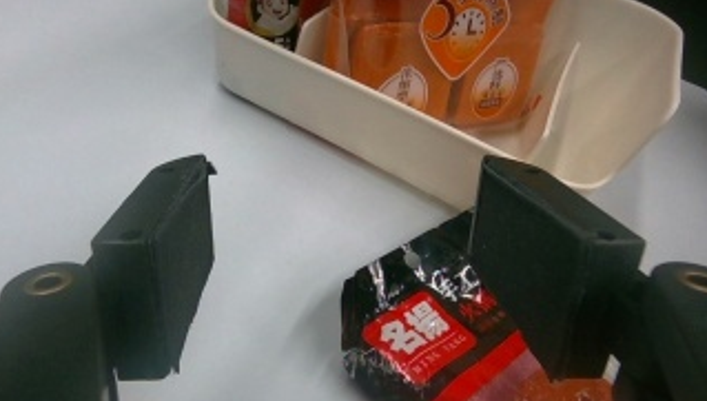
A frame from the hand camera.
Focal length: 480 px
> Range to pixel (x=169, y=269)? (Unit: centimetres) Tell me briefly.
In camera coordinates, pixel (x=169, y=269) has a depth of 7.5cm.
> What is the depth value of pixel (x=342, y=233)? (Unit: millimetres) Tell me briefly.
The distance between the lens and pixel (x=342, y=233) is 243mm.
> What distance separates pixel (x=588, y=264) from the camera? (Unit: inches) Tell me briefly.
Pixel (x=588, y=264) appears at a camera distance of 3.1in.
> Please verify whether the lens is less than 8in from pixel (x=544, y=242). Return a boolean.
True
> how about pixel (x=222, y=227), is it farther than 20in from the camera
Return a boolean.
False
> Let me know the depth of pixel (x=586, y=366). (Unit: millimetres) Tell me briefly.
In camera coordinates, pixel (x=586, y=366) has a depth of 85mm.
